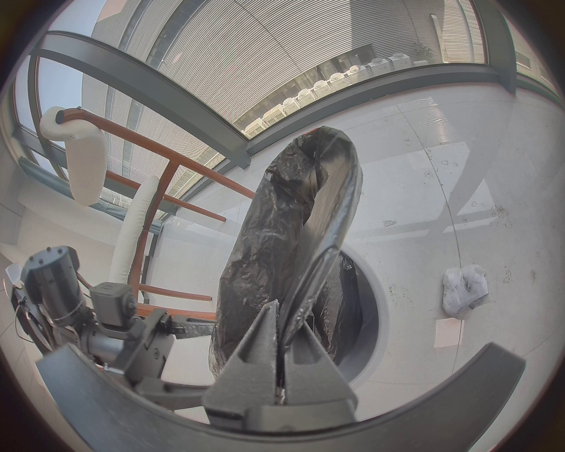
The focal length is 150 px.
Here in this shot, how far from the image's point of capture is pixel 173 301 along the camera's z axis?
3.211 ft

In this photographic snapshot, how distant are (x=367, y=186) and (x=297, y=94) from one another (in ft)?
1.64

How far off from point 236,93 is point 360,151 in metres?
0.57

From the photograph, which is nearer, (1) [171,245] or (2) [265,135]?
(2) [265,135]

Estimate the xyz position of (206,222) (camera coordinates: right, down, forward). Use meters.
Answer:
(-0.503, -0.020, 0.954)

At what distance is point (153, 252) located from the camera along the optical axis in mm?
1958

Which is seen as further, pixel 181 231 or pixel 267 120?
pixel 181 231

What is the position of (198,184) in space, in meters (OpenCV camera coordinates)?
(-0.721, -0.362, 1.204)

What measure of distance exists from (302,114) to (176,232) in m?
1.49

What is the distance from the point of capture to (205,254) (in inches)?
32.89

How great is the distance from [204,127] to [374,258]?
0.83 meters

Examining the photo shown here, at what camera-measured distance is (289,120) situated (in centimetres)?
63.1

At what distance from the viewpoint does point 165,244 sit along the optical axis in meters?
1.56

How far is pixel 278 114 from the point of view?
0.63 m

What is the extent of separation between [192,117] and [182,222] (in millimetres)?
1068

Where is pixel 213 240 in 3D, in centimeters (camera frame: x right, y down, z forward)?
(-38.5, 8.5, 82.0)

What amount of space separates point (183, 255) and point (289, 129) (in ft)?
3.77

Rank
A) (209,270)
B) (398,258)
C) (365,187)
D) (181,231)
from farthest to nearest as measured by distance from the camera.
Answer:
(181,231) > (209,270) > (365,187) > (398,258)

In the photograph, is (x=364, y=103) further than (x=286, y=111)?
No

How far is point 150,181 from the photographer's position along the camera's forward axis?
279 millimetres

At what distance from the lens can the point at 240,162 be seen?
77.4 centimetres

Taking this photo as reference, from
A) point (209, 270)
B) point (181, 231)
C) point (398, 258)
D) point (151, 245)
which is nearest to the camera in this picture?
point (398, 258)

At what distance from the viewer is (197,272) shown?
2.744ft
